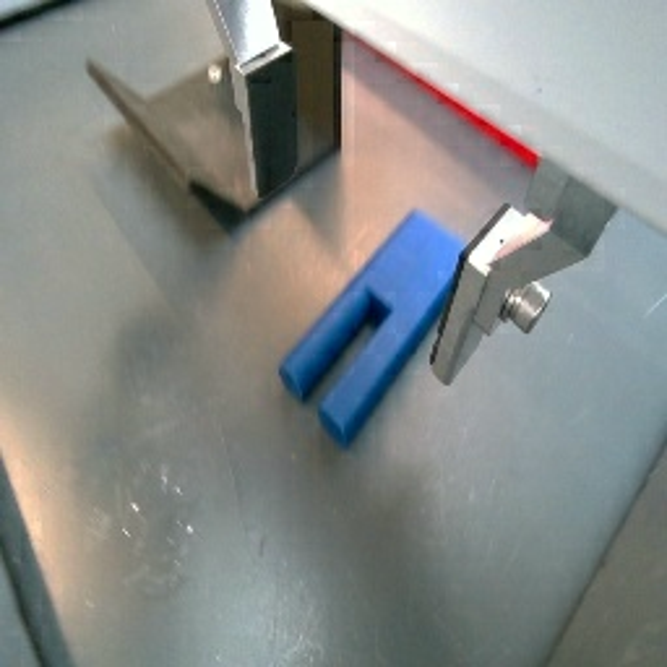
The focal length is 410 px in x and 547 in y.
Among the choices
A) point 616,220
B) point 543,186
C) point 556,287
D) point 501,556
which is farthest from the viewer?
point 616,220

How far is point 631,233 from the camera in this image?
0.749 ft

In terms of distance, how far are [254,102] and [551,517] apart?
0.531 ft

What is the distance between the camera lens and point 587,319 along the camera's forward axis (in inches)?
7.93

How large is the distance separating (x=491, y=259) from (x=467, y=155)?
185mm

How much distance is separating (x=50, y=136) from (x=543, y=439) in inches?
12.97

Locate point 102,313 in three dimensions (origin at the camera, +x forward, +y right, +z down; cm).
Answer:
(20.7, -11.4, -0.9)

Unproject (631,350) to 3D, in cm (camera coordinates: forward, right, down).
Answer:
(19.3, 14.6, 0.5)

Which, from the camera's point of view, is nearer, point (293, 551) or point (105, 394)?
point (293, 551)

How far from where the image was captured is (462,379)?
0.613 ft

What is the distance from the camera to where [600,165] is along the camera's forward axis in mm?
62

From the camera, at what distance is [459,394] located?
0.602ft

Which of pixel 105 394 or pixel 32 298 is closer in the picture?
pixel 105 394

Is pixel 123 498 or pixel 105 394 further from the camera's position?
pixel 105 394

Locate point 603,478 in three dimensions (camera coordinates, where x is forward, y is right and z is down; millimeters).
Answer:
(165, 113, 44)

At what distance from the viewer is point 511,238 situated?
3.90 inches

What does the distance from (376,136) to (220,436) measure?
0.596 feet

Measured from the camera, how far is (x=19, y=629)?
133mm

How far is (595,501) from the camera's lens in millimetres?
161

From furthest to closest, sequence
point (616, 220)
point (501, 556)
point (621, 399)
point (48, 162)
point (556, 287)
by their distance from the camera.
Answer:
point (48, 162) > point (616, 220) > point (556, 287) > point (621, 399) > point (501, 556)

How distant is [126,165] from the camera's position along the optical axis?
262 millimetres

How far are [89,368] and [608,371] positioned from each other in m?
0.24

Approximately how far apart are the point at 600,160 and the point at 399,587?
0.410ft
